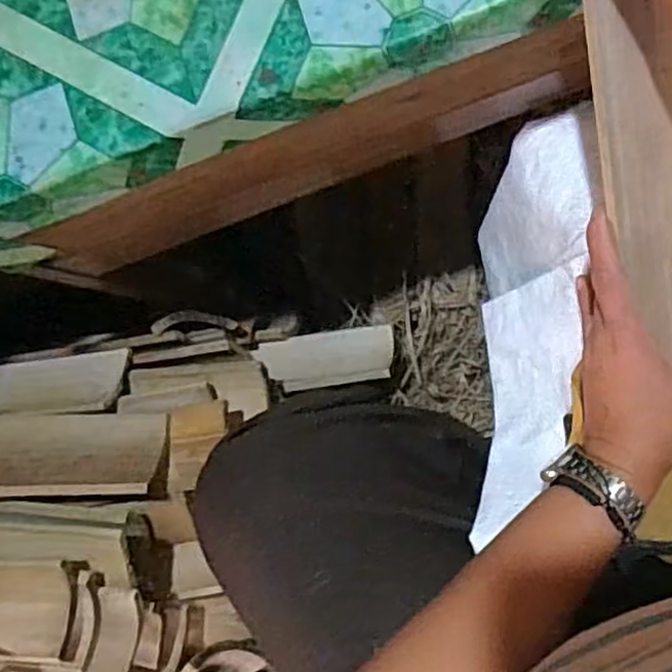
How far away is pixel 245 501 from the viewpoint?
56.2cm

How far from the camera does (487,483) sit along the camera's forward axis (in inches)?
20.60

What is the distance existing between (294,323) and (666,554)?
50.8 cm

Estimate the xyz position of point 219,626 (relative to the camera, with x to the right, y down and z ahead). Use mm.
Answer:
(-94, 269, 686)

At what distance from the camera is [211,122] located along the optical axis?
42.4cm

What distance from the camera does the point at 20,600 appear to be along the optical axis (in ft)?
1.85

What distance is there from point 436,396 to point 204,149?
45.1 cm

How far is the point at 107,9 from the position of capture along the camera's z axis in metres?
0.44

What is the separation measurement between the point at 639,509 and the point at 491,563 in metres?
0.09

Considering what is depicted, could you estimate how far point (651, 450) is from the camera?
0.37 metres

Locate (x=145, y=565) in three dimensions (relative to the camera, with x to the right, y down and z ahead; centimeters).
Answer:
(-14.4, 19.2, 63.7)

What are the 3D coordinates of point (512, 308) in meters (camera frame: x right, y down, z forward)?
(0.145, -0.021, 0.539)

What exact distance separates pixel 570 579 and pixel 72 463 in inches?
16.96

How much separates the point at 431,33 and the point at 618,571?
324mm

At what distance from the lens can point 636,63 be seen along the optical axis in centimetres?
34.6

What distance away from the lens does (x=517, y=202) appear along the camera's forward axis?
0.53 meters

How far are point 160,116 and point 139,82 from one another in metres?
0.02

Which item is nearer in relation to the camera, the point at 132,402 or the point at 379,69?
the point at 379,69

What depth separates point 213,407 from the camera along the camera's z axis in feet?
2.09
